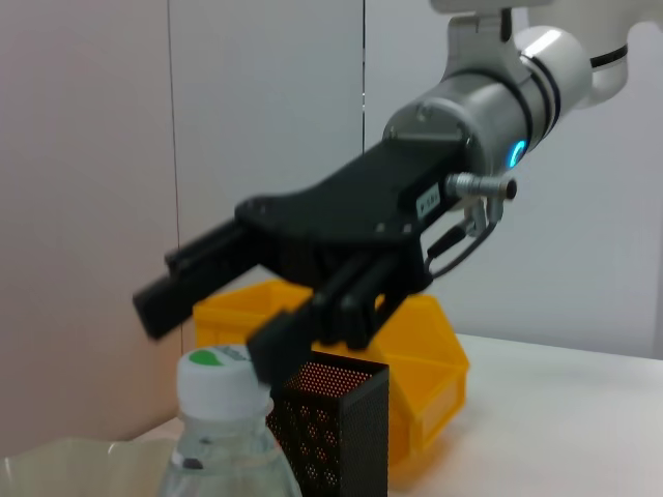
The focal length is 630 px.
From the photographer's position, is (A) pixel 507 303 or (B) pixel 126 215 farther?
(A) pixel 507 303

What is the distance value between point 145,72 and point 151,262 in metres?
0.170

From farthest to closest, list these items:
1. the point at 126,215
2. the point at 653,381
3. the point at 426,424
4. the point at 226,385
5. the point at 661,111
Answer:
the point at 661,111
the point at 653,381
the point at 126,215
the point at 426,424
the point at 226,385

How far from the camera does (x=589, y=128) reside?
0.826 m

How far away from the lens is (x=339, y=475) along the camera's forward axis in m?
0.370

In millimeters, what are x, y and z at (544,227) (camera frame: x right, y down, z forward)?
(297, -32, 859)

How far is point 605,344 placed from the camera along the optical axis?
2.759ft

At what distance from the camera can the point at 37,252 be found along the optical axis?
18.77 inches

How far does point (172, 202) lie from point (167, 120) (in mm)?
77

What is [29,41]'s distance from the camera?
1.520 ft

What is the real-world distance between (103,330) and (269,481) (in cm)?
36.2

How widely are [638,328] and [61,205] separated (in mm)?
706

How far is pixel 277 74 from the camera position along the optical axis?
0.750 m

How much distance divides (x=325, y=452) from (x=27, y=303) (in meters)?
0.254

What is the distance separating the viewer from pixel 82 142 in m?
0.509

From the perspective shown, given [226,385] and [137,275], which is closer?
[226,385]

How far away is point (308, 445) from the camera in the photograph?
377 millimetres

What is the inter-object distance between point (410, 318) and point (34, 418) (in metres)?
0.322

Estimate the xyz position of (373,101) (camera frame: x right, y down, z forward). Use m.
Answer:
(0.073, -0.222, 0.941)

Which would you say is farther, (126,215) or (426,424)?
(126,215)

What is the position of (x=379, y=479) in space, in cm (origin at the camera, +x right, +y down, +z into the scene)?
(3.6, 15.1, 41.9)

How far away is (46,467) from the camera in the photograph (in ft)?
1.086

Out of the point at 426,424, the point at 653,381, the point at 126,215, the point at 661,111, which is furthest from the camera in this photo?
the point at 661,111
